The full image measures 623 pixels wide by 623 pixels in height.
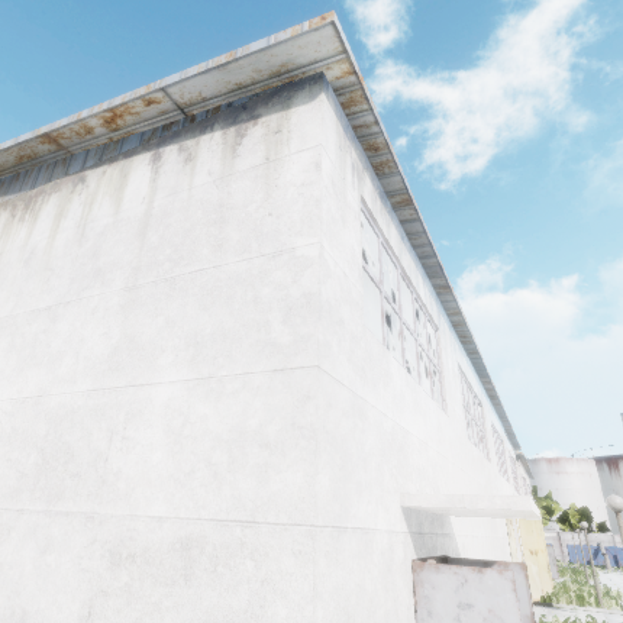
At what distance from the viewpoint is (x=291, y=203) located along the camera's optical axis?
17.4 ft

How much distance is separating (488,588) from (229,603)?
3.43 m

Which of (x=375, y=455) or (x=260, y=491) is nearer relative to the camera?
(x=260, y=491)

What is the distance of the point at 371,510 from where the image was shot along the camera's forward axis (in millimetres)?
5086

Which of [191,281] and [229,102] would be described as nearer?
[191,281]

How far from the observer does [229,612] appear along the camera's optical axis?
12.5 ft

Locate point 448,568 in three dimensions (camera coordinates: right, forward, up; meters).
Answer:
(1.67, 5.97, -3.15)

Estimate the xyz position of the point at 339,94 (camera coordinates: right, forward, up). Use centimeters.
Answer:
(38, 635, 302)

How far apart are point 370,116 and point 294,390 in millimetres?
4363

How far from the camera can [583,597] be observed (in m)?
22.9

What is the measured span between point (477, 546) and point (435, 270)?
6464 millimetres

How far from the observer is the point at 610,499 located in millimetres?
9730

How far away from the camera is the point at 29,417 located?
581 centimetres

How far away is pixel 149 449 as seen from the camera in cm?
479

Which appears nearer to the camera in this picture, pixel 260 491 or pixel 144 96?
pixel 260 491

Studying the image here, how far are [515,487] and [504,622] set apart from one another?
24.9 meters

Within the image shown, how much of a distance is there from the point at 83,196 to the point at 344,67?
4643mm

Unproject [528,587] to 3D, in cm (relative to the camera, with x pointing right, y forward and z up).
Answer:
(327, 747, -418)

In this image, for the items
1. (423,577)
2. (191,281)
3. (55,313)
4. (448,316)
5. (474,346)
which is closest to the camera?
(191,281)

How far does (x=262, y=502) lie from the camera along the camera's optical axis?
4062 millimetres

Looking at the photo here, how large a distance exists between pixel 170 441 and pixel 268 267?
209cm

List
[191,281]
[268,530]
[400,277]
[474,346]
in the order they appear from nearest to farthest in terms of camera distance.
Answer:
[268,530] < [191,281] < [400,277] < [474,346]

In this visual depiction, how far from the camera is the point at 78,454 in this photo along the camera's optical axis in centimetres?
520
